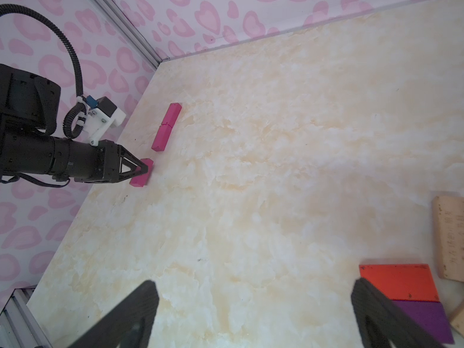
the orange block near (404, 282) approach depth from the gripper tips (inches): 2.7
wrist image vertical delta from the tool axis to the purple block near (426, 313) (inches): 3.7 down
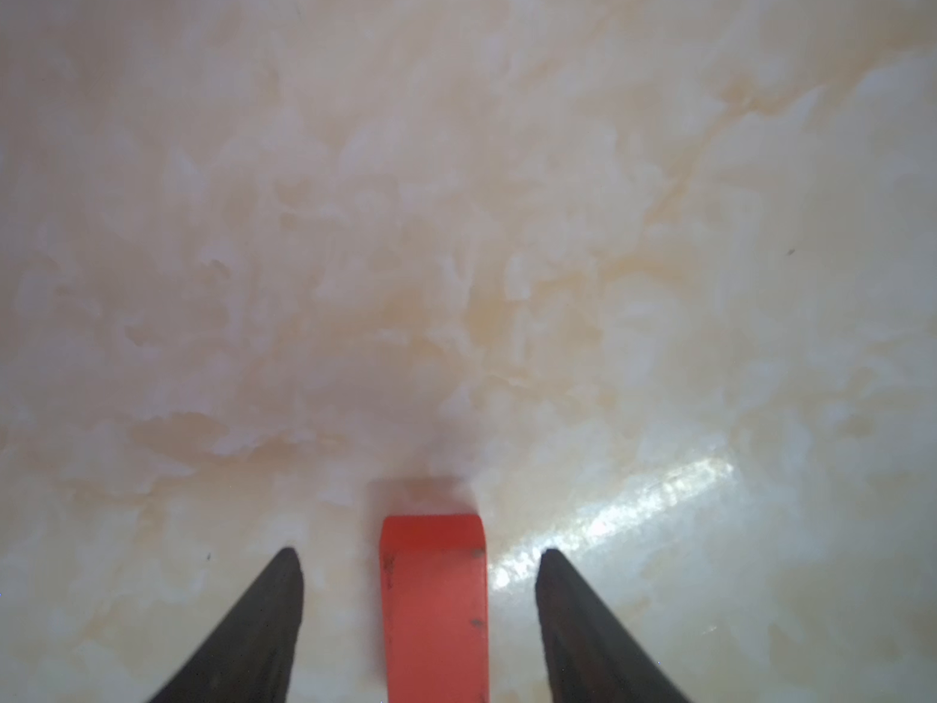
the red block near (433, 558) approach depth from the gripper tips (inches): 0.3
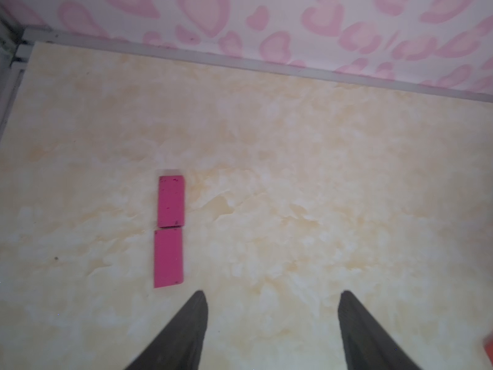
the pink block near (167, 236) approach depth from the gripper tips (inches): 5.1
